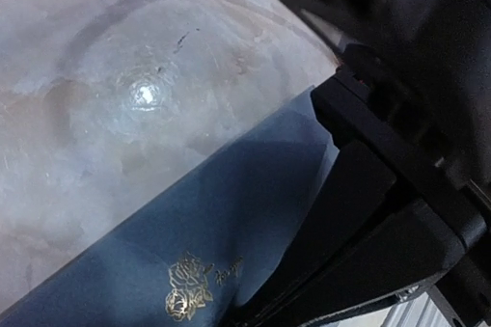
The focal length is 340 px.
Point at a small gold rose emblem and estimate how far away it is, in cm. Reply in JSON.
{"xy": [188, 286], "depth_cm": 11.2}
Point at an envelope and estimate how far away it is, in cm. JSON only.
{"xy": [82, 294], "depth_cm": 9.2}
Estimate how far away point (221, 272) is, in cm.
12.1
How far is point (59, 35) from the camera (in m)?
0.101
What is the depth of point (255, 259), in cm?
13.1
